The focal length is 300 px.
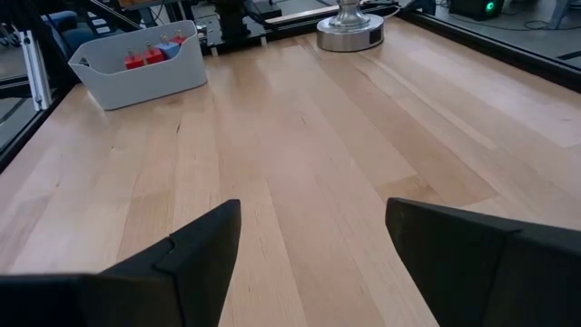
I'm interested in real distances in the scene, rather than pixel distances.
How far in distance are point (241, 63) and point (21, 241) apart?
425 millimetres

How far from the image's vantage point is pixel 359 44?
531 mm

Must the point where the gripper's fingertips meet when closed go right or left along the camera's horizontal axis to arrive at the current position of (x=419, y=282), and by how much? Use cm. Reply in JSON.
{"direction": "right", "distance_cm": 2.8}

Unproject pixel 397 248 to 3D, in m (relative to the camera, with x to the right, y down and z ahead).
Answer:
(0.036, 0.029, 0.099)

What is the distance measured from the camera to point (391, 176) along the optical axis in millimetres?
284

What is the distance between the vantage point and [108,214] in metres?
0.295

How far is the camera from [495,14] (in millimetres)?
3025

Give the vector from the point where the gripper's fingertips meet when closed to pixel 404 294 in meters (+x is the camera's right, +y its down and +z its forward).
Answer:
(0.067, 0.070, 0.088)

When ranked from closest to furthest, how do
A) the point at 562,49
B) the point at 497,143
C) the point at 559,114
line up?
the point at 497,143 → the point at 559,114 → the point at 562,49

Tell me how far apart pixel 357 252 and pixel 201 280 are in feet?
0.581

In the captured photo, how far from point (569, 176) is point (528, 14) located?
3.725 m

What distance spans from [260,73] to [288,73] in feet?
0.166

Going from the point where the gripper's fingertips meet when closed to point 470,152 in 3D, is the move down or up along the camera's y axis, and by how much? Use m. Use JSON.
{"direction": "up", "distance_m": 0.029}

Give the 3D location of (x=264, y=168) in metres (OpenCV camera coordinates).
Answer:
(-0.026, 0.006, 0.318)

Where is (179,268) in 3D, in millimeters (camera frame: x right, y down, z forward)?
(-22, 22, 60)

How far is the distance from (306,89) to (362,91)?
0.275 ft

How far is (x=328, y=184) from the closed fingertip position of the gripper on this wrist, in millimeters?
179

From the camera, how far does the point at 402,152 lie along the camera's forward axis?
31.0 cm

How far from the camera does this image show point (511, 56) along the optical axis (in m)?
0.421

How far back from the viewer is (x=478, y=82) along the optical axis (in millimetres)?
398

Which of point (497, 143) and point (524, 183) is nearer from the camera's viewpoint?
point (524, 183)

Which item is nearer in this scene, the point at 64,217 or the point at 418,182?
the point at 418,182

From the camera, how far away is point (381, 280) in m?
0.207

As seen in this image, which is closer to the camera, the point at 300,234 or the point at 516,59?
the point at 300,234

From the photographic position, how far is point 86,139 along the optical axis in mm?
420

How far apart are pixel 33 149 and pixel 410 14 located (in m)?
0.723

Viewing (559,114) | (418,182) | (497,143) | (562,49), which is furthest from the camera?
(562,49)
